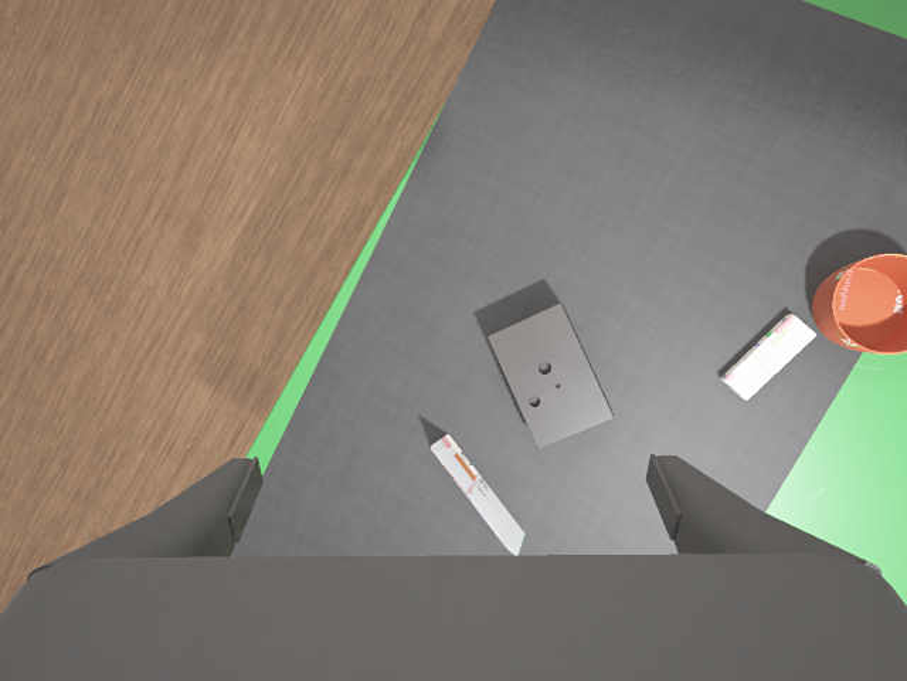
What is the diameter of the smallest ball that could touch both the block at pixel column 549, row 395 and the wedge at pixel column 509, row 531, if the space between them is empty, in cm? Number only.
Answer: 6.2
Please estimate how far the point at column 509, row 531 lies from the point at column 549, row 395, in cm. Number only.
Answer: 11.7
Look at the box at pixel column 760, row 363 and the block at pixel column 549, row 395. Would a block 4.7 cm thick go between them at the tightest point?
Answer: yes
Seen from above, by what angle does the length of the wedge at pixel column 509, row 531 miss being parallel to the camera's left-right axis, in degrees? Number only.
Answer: 51
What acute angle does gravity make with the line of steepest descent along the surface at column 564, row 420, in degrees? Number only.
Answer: 90
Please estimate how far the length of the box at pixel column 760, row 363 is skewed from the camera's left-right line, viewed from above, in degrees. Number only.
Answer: 46
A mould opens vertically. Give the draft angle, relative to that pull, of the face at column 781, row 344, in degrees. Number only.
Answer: 90
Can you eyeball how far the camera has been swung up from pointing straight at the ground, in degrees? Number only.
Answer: 13
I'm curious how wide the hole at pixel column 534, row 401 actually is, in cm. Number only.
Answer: 0.9
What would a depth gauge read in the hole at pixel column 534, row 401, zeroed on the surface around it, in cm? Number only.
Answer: 0.7
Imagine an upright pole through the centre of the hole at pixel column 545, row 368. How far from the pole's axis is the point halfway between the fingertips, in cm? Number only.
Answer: 1.0
